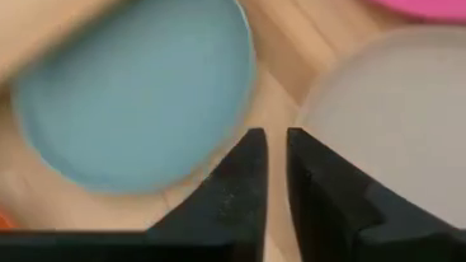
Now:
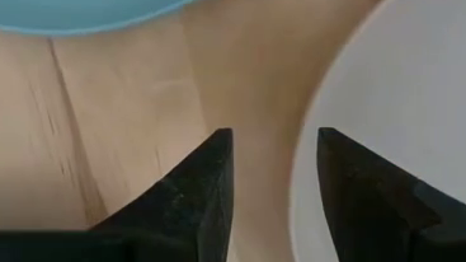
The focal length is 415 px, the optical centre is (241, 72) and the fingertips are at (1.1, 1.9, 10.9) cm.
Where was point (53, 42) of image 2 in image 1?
[165, 193]
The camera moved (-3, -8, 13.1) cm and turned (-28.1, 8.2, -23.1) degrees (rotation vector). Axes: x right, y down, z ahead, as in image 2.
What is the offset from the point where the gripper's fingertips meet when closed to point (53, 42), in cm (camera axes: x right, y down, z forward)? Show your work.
In image 1: (165, 193)
Lens distortion: small
With the camera's turn undone = (165, 193) rotated by (28.1, -8.2, 23.1) degrees = (100, -63)
Disparity in y = -63 - 42 = -105 px
Pixels from centre = -63 - 72 = -135 px
Depth = (focal length × move down - pixels from centre × move ahead) / disparity = (415 × (-8) - (-135) × 13.1) / (-105) = (-3320 - (-1768.5)) / (-105) = -1551.5 / (-105) = 14.8 cm
Right of the camera = (x - centre x) × depth / focal length = (53 - 241) × 14.8 / 415 = -6.7 cm
Down from the camera = (y - centre y) × depth / focal length = (42 - 72) × 14.8 / 415 = -1.1 cm
From the fingertips = (right, down, depth) - fingertips = (-6.7, -1.1, 14.8) - (1.1, 1.9, 10.9) = (-7.8, -3.0, 3.9) cm
Between the fingers? no
